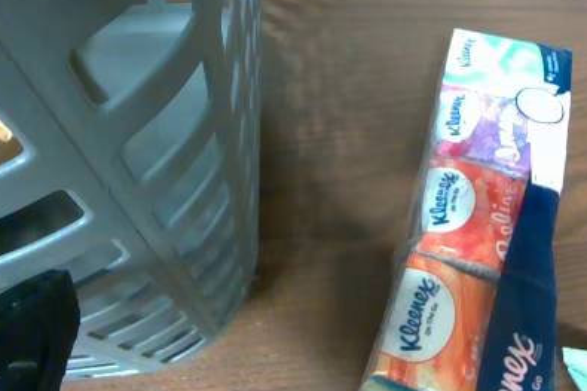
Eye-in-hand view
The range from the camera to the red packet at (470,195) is 22.4 cm.
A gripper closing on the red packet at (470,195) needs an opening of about 4.2 cm.
